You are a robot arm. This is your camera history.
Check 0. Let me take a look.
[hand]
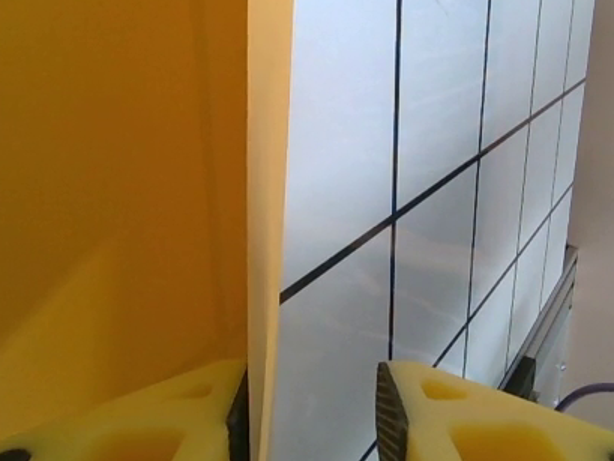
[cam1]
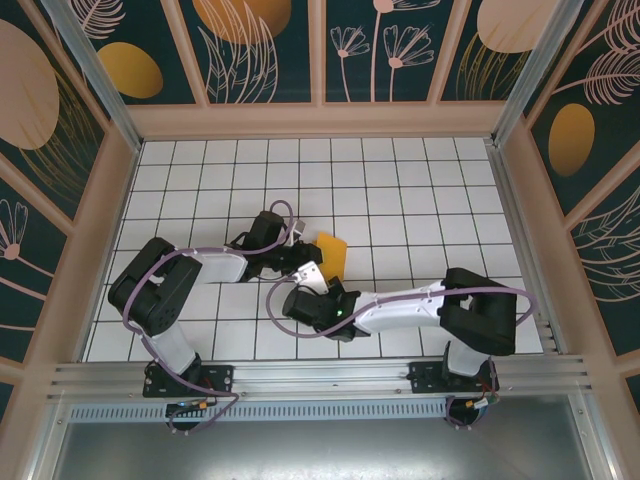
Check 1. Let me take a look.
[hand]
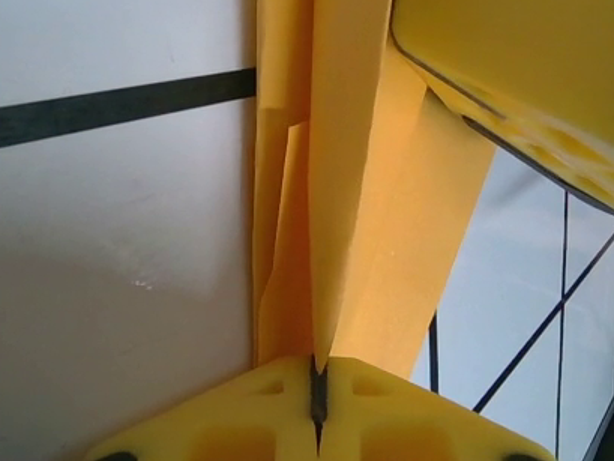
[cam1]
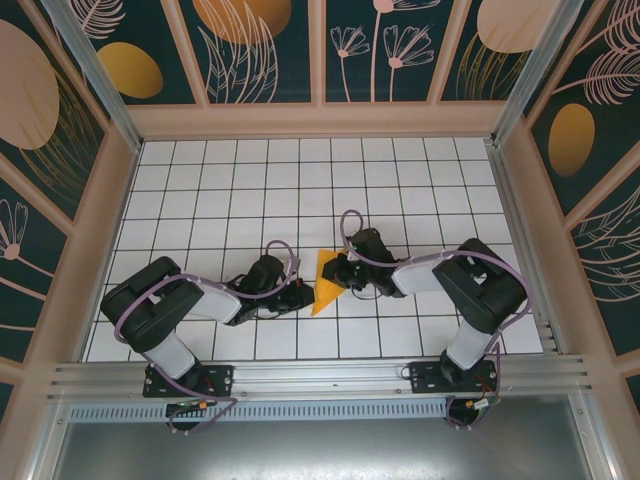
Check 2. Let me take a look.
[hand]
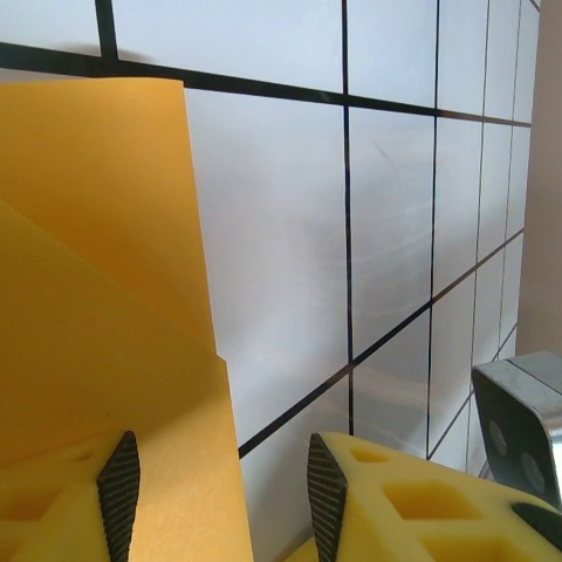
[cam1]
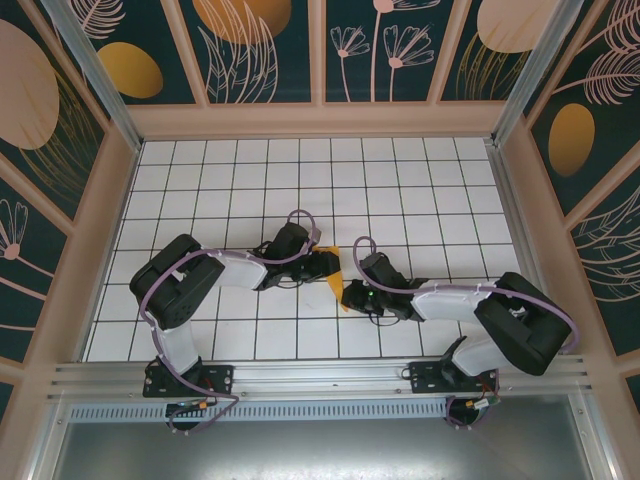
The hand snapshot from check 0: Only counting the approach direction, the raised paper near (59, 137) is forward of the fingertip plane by 29 millimetres.
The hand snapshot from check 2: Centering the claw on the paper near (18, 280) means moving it 34 millimetres to the left and 39 millimetres up.
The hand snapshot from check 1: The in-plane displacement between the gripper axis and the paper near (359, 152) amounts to 5 millimetres to the right and 39 millimetres up.
